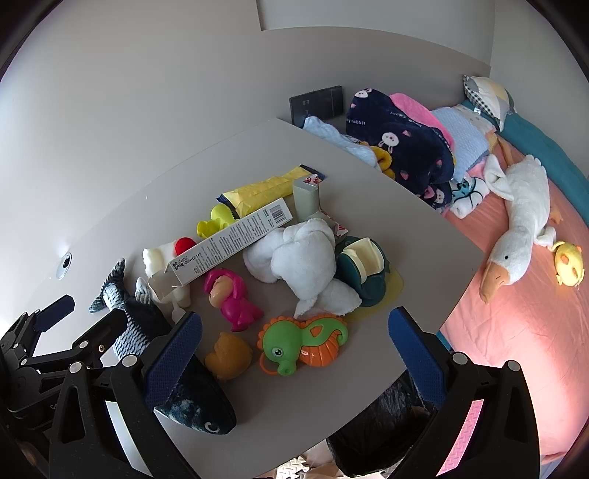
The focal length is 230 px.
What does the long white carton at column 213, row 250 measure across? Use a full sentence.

In reality, the long white carton at column 213, row 250 is 2.6 centimetres wide.

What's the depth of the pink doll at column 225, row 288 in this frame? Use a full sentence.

The pink doll at column 225, row 288 is at a depth of 19.7 centimetres.

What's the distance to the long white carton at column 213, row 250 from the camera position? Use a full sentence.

In this image, the depth of the long white carton at column 213, row 250 is roughly 21.0 centimetres.

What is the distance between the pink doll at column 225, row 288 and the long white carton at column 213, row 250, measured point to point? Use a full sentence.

As the crow flies, the pink doll at column 225, row 288 to the long white carton at column 213, row 250 is 4.0 centimetres.

